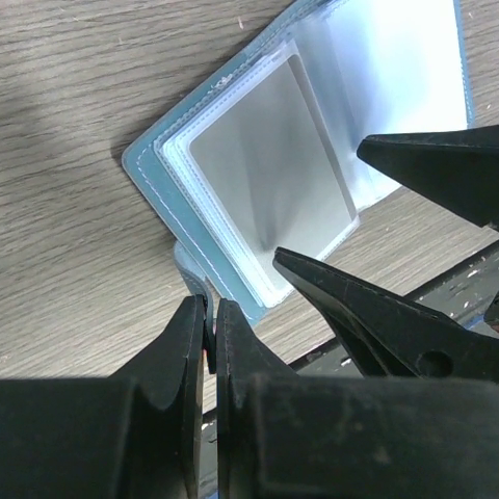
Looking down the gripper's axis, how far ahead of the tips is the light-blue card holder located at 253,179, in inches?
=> The light-blue card holder located at 253,179 is 2.0 inches ahead.
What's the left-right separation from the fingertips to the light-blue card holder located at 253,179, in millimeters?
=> Estimate: 18 millimeters to the right.
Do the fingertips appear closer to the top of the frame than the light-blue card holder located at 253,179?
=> No.
